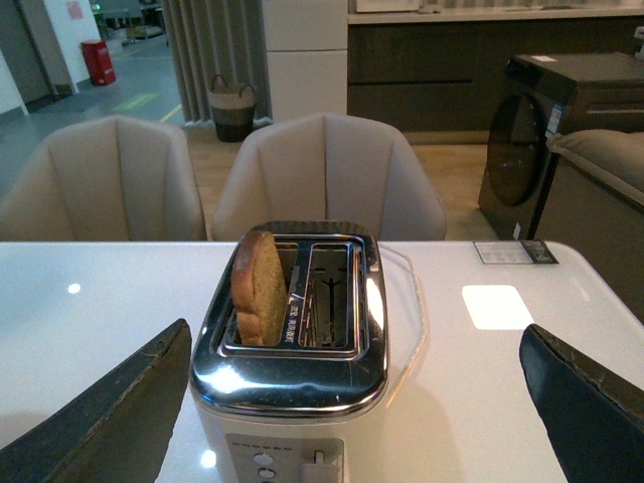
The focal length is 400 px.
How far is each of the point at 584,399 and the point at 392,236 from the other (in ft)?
2.744

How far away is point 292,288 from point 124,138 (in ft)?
2.577

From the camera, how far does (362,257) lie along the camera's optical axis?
0.405 meters

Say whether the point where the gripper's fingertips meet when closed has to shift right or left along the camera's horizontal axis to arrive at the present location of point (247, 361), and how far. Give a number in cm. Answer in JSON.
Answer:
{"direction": "left", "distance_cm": 6.2}

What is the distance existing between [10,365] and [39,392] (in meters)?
0.078

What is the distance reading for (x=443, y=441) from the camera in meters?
0.438

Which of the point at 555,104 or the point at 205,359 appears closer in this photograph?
the point at 205,359

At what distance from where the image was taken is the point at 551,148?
5.146 feet

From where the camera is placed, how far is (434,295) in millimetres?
638

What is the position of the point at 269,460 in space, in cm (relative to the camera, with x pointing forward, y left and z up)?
(29.4, 3.9, -15.8)

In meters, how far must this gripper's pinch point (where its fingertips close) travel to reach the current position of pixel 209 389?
0.209

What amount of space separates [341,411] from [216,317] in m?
0.131

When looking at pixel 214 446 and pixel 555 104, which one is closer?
pixel 214 446

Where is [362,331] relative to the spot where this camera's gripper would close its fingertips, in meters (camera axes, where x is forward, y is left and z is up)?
(0.212, -0.024, -0.044)

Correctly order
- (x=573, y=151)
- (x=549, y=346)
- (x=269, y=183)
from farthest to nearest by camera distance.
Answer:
(x=573, y=151), (x=269, y=183), (x=549, y=346)

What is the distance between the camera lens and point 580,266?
2.302 feet

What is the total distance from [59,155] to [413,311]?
0.880 meters

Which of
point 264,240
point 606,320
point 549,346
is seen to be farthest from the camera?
point 606,320

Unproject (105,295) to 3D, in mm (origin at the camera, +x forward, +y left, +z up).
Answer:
(657, 358, -81)

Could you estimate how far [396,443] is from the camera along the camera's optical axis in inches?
17.19

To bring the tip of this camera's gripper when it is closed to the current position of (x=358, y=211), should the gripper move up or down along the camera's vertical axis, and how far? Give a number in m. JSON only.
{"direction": "up", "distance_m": 0.102}

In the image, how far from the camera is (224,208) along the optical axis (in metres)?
0.833

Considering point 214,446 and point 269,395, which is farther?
point 214,446

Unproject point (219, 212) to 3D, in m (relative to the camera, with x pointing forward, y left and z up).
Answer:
(0.834, 0.213, 0.069)

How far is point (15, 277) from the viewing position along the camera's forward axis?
70.1 centimetres

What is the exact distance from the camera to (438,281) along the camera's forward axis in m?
0.668
